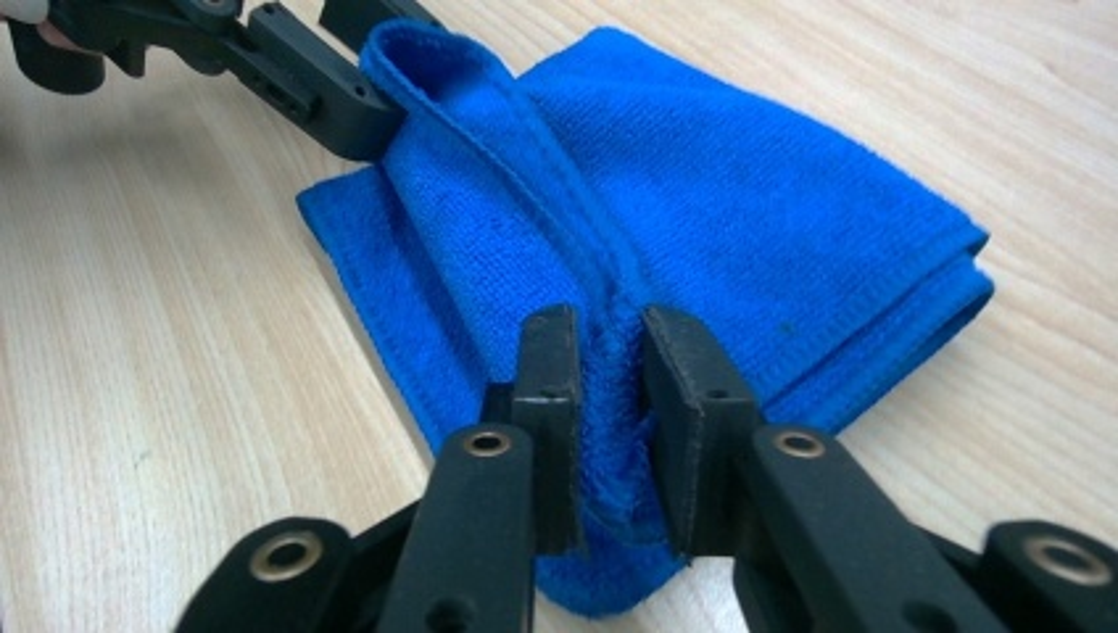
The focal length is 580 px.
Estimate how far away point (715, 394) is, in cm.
7.4
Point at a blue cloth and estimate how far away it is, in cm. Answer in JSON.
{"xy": [565, 207], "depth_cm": 12.8}
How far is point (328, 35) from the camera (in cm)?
25.1
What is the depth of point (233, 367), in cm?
16.2
